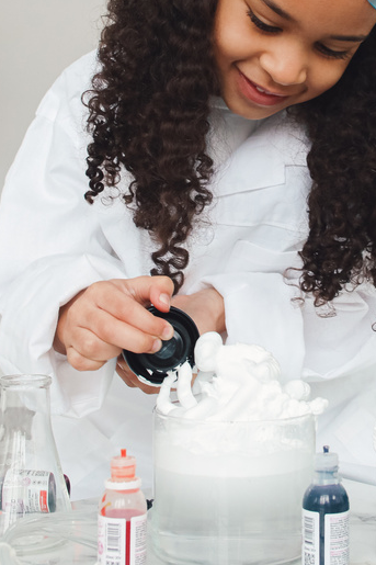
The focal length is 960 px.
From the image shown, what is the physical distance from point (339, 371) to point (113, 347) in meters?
0.43

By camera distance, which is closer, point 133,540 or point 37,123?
point 133,540

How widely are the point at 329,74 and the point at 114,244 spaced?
37 cm

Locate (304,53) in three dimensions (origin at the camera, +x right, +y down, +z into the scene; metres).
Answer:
(0.14, -0.27, 1.13)

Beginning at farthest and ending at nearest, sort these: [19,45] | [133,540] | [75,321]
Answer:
[19,45], [75,321], [133,540]

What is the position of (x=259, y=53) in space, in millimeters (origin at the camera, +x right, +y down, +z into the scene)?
(86, -280, 1154)

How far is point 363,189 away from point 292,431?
568mm

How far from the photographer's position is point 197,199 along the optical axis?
128 centimetres

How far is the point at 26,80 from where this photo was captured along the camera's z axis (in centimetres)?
426

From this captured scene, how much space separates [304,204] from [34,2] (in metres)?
3.18

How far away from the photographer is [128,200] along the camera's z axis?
129cm

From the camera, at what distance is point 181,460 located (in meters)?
0.86

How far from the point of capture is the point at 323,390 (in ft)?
4.55

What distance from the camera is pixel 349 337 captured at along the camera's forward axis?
1375 millimetres

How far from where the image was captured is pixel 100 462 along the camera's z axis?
1.32 metres

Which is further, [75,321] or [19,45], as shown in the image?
[19,45]

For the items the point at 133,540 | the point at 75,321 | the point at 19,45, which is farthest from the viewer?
the point at 19,45

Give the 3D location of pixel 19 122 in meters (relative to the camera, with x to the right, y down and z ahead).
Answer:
(-0.75, -0.71, 4.28)

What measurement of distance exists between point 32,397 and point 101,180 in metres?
0.41

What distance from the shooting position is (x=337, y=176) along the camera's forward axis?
1.34 metres

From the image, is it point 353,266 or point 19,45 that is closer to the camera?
point 353,266

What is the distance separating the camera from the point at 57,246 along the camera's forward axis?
4.06 ft

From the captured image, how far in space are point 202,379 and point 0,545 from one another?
0.23 meters
